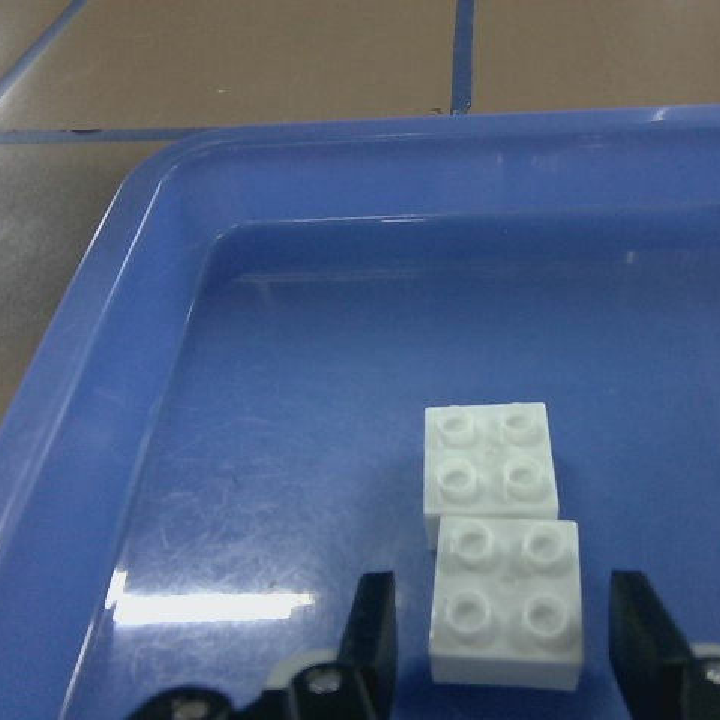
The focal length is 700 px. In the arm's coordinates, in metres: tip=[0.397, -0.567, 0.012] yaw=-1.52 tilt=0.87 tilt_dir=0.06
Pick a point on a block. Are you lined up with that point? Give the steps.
Block: at (504, 614)
Spot straight below the gripper: (501, 611)
Error right in the picture ~ 0.001 m
Error up in the picture ~ -0.007 m
Picture right, in the arm's axes = (cos(yaw), sin(yaw)) = (cos(-1.52), sin(-1.52)) = (0.051, -0.999)
Picture up, in the arm's axes = (-sin(yaw), cos(yaw)) = (0.999, 0.051)
Move = error right * picture right + error up * picture up = 0.001 * (0.051, -0.999) + (-0.007) * (0.999, 0.051) = (-0.007, -0.001) m
Target = tip + move = (0.397, -0.567) + (-0.007, -0.001) = (0.390, -0.568) m
Distance to move = sqrt((-0.007)**2 + (-0.001)**2) = 0.007 m
Lined up (within 0.02 m)? 0.007 < 0.02, so yes
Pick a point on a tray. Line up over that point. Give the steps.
Tray: at (698, 278)
Spot straight below the gripper: (501, 611)
Error right in the picture ~ 0.076 m
Error up in the picture ~ 0.118 m
Picture right, in the arm's axes = (cos(yaw), sin(yaw)) = (cos(-1.52), sin(-1.52)) = (0.051, -0.999)
Picture up, in the arm's axes = (-sin(yaw), cos(yaw)) = (0.999, 0.051)
Move = error right * picture right + error up * picture up = 0.076 * (0.051, -0.999) + 0.118 * (0.999, 0.051) = (0.122, -0.070) m
Target = tip + move = (0.397, -0.567) + (0.122, -0.070) = (0.519, -0.637) m
Distance to move = sqrt(0.122**2 + (-0.070)**2) = 0.141 m
Lined up already (within 0.02 m)? 0.141 >= 0.02, so no
